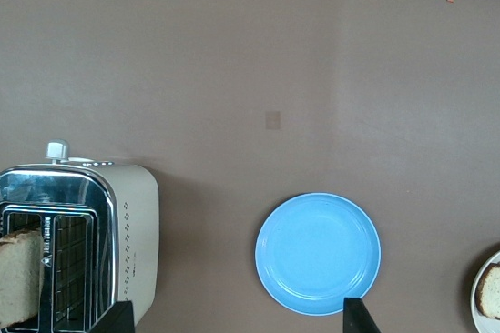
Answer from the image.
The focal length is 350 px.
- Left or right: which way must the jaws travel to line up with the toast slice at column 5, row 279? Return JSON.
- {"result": "left"}
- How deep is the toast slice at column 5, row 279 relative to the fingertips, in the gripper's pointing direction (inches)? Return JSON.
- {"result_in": 8.1}
